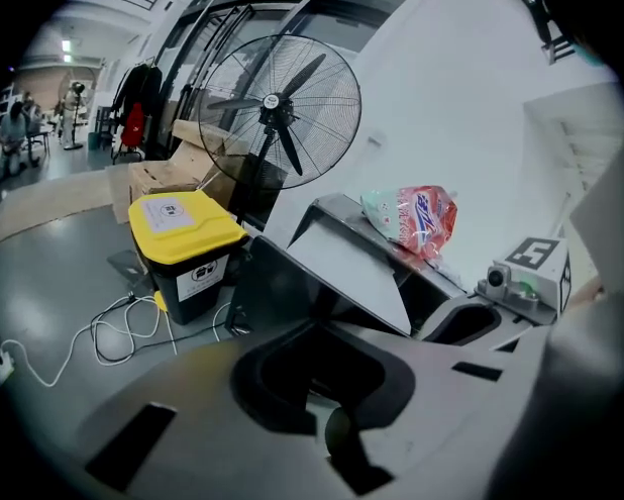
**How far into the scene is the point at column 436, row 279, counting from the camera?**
~277 mm

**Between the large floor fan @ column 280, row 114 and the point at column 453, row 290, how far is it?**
~951 mm

